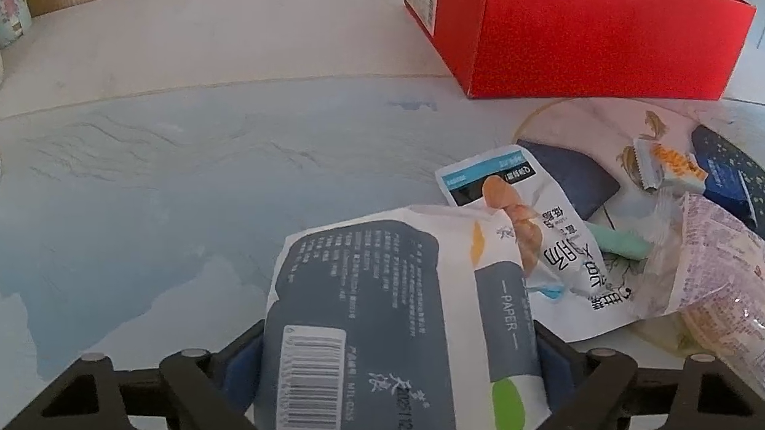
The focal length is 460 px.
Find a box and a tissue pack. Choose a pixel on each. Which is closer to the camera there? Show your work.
Box: at (588, 36), depth ≈ 29.2 cm
Tissue pack: at (397, 337), depth ≈ 12.6 cm
Depths: 12.6 < 29.2
Answer: tissue pack
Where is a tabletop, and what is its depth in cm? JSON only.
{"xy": [170, 202], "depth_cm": 23.5}
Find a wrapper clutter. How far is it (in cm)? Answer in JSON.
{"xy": [711, 276], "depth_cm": 15.8}
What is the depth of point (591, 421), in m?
0.068
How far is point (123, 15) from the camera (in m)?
0.449
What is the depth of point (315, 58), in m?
0.355
